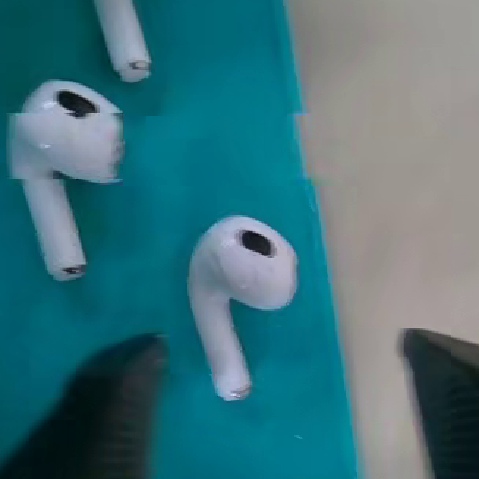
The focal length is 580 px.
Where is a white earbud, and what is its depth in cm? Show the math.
Location: (66, 134)
Opposite edges: (65, 81), (65, 280)
Size in the image = 280 − 81 = 199 px
Real size ≈ 4.1 cm
Distance from the camera = focal length × real size / size in the image = 580 × 4.1 / 199 = 11.9 cm
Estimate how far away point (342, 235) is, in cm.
13.9
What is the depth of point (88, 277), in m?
0.13
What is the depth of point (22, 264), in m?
0.13
